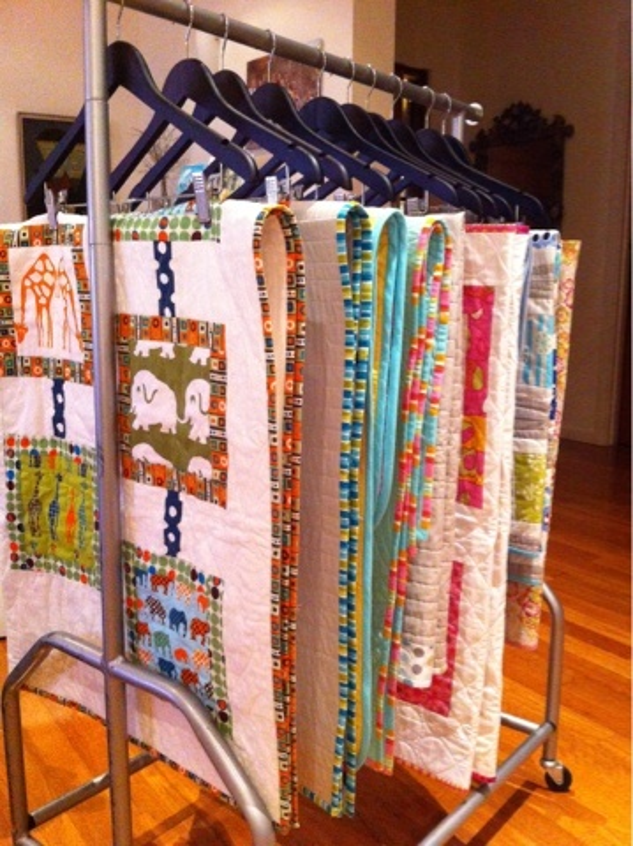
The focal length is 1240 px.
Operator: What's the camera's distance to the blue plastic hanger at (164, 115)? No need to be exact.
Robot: about 2.1 metres
